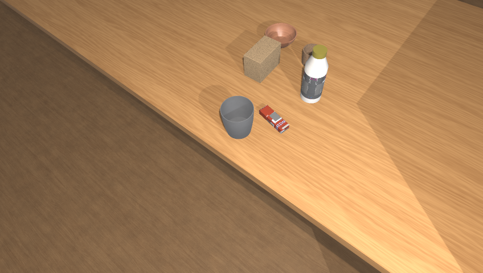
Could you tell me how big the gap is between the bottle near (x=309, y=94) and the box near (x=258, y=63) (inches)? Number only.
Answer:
3.9
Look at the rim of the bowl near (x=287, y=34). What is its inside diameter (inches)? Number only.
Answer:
3.2
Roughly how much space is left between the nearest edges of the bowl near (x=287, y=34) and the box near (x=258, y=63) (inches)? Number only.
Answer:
1.0
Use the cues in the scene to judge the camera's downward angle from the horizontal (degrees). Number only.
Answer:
57
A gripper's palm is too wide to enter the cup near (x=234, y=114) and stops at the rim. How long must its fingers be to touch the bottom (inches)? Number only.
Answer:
2.6
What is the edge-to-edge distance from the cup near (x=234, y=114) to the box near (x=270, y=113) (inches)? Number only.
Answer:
1.3
